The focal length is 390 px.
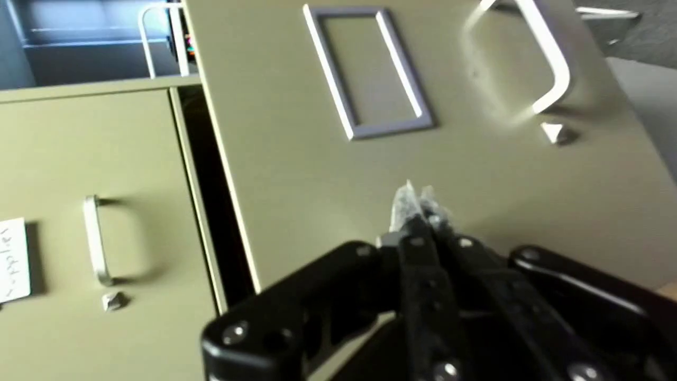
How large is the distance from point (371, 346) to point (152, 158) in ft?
1.53

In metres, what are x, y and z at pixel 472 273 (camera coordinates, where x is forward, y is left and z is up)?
(0.106, -0.036, -0.022)

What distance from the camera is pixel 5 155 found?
0.45 m

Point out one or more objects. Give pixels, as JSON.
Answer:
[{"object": "handle", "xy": [550, 47]}]

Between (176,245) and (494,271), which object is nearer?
(494,271)

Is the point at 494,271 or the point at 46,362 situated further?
the point at 46,362

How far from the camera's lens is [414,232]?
0.447 feet

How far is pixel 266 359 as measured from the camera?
0.282 ft

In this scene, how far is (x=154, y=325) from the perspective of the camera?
15.76 inches

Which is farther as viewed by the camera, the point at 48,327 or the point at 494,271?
the point at 48,327

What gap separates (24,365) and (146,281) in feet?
0.40

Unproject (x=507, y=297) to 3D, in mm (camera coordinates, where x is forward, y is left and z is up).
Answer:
(93, -40, -25)

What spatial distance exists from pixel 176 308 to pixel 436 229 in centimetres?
35.9

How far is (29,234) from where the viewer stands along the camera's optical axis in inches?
16.40

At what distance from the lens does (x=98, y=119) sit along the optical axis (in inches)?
19.25

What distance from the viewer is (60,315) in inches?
15.28

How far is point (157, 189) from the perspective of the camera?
1.520 feet

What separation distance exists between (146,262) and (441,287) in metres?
0.41
